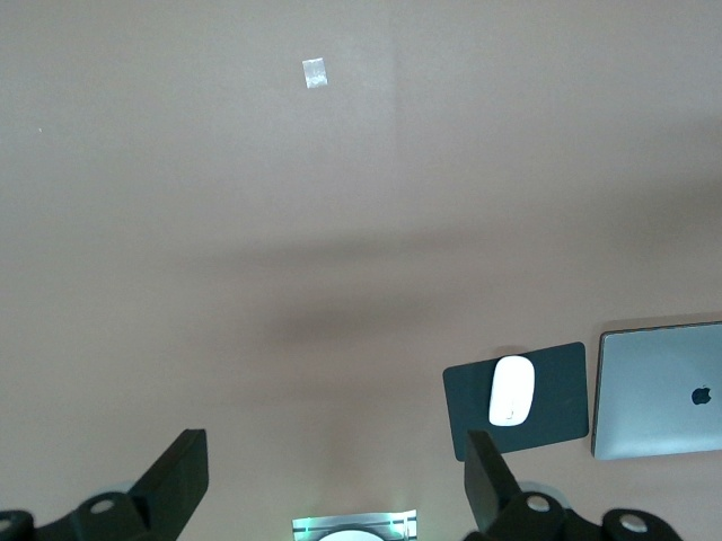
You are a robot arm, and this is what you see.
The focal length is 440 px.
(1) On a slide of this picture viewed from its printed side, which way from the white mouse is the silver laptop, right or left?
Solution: right
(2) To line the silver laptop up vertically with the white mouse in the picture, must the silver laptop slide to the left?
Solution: yes
